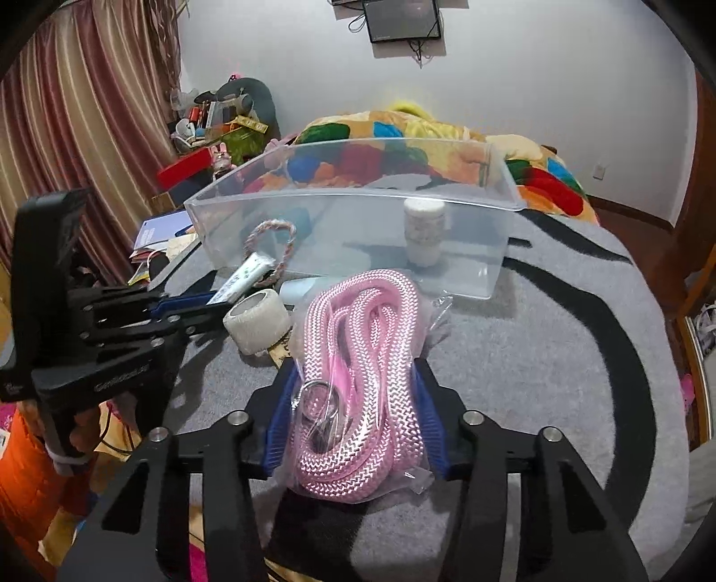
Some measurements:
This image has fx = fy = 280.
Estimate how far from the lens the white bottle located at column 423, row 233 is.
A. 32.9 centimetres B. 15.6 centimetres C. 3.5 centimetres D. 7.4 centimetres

B

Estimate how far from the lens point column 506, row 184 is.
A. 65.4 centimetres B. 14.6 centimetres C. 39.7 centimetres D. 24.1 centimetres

B

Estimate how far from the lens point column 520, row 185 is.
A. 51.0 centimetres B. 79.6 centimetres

A

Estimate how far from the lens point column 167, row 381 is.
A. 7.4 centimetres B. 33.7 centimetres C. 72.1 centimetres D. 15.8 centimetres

D

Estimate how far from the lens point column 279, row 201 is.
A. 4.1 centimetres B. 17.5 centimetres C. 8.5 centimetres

B

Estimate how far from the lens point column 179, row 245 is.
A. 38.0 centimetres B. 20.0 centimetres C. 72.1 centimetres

C

